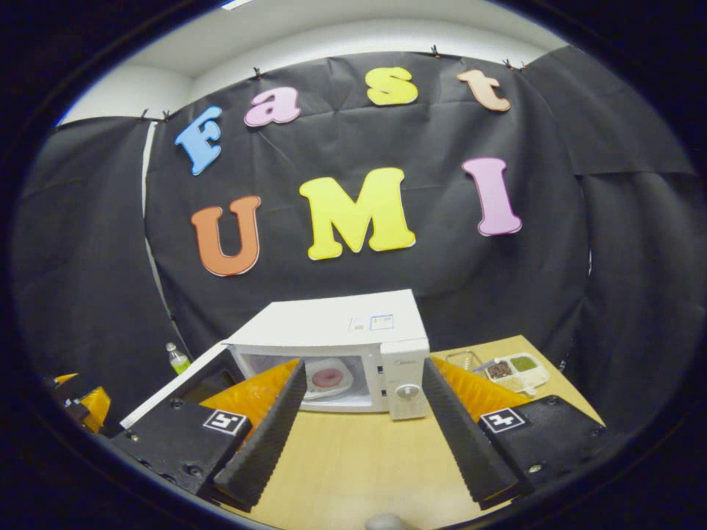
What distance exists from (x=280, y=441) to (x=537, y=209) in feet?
3.11

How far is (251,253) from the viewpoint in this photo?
29.25 inches

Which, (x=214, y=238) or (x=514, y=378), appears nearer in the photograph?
(x=514, y=378)

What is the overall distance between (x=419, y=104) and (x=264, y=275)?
0.90m

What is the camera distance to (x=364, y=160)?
71.3 cm

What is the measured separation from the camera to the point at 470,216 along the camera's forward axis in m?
0.69

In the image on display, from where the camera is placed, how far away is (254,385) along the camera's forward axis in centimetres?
10.5

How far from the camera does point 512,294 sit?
70.5 centimetres

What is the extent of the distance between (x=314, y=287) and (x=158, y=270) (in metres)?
0.72

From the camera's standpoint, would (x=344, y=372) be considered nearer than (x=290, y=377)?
No

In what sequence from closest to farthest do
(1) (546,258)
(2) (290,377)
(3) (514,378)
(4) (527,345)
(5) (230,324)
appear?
(2) (290,377), (3) (514,378), (4) (527,345), (1) (546,258), (5) (230,324)

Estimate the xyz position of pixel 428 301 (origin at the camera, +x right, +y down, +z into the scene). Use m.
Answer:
(0.257, 0.140, 0.760)

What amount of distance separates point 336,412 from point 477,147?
1.01m

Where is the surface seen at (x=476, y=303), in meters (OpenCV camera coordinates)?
(0.433, 0.152, 0.735)

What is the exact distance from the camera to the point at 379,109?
2.169 feet

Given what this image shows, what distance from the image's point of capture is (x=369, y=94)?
65.0 centimetres

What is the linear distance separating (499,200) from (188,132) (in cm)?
130.0

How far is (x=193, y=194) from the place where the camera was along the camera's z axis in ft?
2.41

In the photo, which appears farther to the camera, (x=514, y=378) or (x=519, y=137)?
(x=519, y=137)

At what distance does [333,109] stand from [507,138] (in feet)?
2.12

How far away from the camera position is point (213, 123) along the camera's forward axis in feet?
2.21

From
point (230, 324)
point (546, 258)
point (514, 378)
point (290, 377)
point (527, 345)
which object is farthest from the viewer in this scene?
point (230, 324)

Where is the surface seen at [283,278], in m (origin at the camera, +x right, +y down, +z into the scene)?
(-0.235, 0.052, 0.769)
